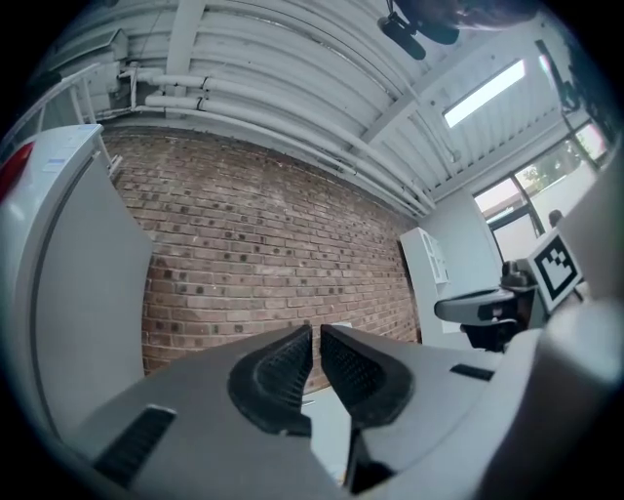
> What's nearer the camera in this picture, the point at (312, 193) or the brick wall at (272, 263)?
The brick wall at (272, 263)
> What's nearer the camera in this picture, the point at (409, 190) or the point at (444, 297)?
The point at (444, 297)
> What's nearer the camera in this picture, the point at (440, 237) or the point at (184, 234)?
The point at (184, 234)
> What's the distance to the point at (301, 192) from the camera position?
113.7 centimetres
> Let me know the depth of the point at (247, 134).
104.2 centimetres
